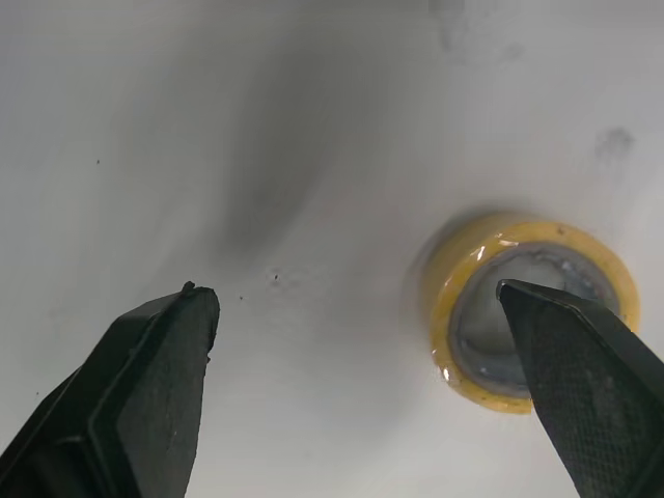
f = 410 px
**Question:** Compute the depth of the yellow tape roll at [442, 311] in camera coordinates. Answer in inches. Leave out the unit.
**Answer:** 4

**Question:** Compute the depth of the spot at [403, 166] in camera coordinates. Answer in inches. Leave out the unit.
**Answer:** 4

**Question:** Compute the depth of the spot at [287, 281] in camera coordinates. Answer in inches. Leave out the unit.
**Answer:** 4

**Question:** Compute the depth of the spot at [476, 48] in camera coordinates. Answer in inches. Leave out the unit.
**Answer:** 3

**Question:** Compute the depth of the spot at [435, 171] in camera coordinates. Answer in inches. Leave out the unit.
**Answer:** 4

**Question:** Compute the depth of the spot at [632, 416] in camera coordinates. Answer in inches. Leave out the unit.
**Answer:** 2

